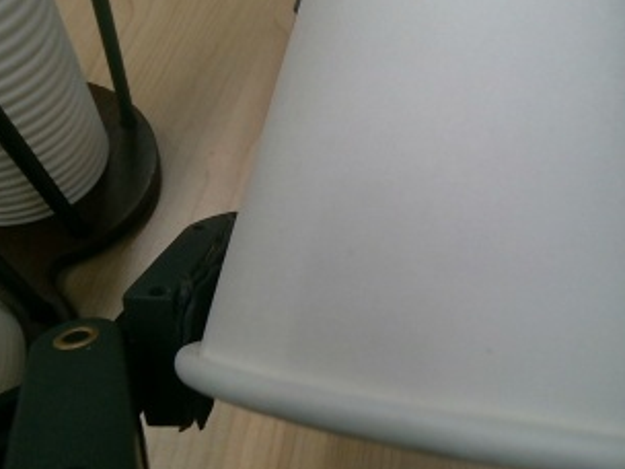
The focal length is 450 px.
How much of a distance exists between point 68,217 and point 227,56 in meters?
0.149

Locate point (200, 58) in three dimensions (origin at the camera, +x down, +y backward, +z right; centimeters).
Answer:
(-10.8, -27.9, -6.8)

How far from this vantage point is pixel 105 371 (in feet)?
0.196

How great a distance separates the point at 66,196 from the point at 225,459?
12.8 centimetres

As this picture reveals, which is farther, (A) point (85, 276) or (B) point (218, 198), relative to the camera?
(B) point (218, 198)

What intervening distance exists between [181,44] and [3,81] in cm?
15.3

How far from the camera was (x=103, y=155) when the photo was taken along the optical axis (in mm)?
214

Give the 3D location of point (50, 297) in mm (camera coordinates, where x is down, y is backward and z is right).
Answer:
(25, -186, -105)

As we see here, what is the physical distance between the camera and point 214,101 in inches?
10.35

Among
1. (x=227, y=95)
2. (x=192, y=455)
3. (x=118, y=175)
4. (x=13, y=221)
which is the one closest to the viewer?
(x=192, y=455)

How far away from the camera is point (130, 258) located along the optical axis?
0.209 metres

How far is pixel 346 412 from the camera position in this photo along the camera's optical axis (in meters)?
0.049

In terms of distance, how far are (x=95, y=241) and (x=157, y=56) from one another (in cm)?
13.3

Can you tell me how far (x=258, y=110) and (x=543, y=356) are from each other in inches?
9.41

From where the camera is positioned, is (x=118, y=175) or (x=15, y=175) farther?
(x=118, y=175)

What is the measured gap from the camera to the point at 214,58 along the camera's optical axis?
28.1 centimetres

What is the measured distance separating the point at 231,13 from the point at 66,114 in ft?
0.546

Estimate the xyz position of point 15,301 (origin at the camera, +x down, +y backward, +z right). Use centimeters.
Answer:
(2.4, -16.4, -10.5)

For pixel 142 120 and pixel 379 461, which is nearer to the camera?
pixel 379 461

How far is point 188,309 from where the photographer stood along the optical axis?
71 mm

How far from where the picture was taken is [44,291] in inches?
7.35

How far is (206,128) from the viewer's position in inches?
9.94

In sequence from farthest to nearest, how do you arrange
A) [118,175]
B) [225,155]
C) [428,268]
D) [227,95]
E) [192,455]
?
[227,95] → [225,155] → [118,175] → [192,455] → [428,268]
